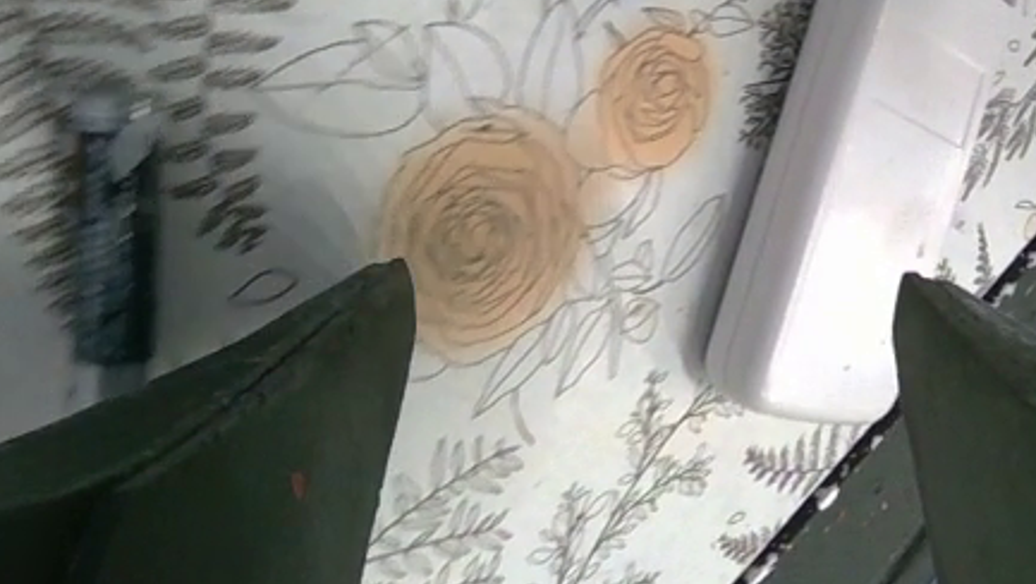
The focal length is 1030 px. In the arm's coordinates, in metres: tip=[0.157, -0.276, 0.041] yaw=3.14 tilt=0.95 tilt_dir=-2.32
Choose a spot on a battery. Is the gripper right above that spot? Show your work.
Battery: pixel (111, 120)
Where the gripper would land: (520, 252)
Gap right in the image ≈ -0.062 m
Gap up in the image ≈ 0.031 m
Image right, in the arm's axes = (cos(yaw), sin(yaw)) = (cos(3.14), sin(3.14)) = (-1.000, 0.002)
Image up, in the arm's axes = (-sin(yaw), cos(yaw)) = (-0.002, -1.000)
Move = gap right × image right + gap up × image up = -0.062 × (-1.000, 0.002) + 0.031 × (-0.002, -1.000) = (0.062, -0.031) m
Target = tip + move = (0.157, -0.276) + (0.062, -0.031) = (0.219, -0.307) m
Distance to move = √(0.062² + (-0.031)²) = 0.069 m
Lined up (within 0.02 m)? 0.069 ≥ 0.02, so no
